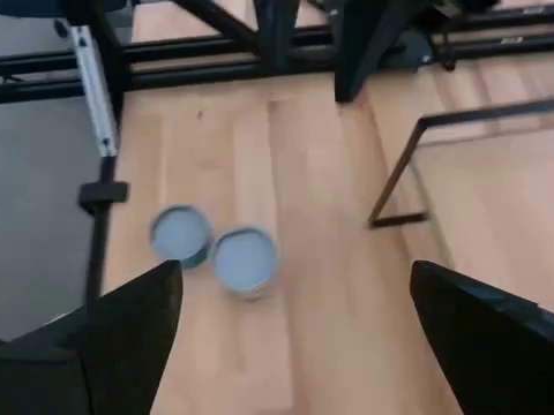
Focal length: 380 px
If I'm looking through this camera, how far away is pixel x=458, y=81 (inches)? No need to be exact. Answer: It's 20 inches away.
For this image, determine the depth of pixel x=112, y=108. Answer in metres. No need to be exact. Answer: 0.49 metres or so.
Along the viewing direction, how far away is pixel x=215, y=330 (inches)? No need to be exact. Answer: Pixel x=215, y=330 sits about 15 inches away.
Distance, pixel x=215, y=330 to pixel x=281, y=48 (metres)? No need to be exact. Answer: Around 0.29 metres, point to point.
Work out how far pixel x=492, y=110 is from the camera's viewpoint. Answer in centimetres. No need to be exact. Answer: About 27 centimetres from the camera.
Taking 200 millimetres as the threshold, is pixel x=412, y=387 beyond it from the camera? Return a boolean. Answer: true
